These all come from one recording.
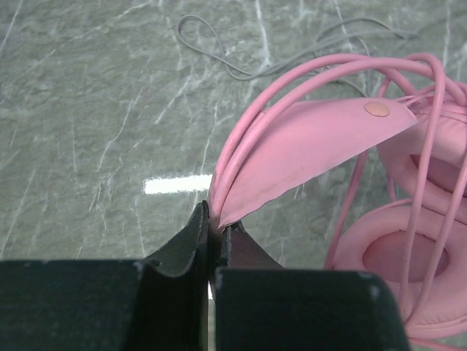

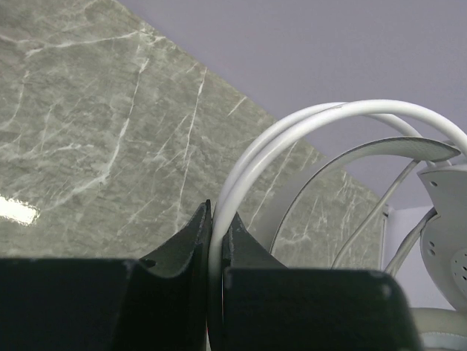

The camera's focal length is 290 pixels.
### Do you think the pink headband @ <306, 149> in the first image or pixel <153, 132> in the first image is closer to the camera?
the pink headband @ <306, 149> in the first image

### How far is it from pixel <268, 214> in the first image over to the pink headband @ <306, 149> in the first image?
10.1 inches

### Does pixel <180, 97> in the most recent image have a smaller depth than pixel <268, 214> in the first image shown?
no

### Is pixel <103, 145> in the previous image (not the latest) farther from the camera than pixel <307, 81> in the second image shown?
no

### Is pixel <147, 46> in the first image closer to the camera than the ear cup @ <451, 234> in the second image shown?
no

